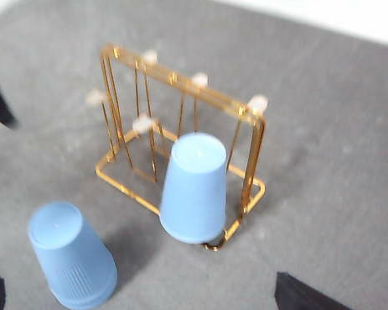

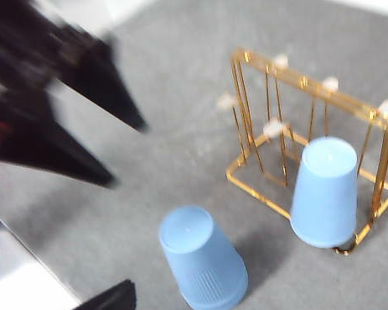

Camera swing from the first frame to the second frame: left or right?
left
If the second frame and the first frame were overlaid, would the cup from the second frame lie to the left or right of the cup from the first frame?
right
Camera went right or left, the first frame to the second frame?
left
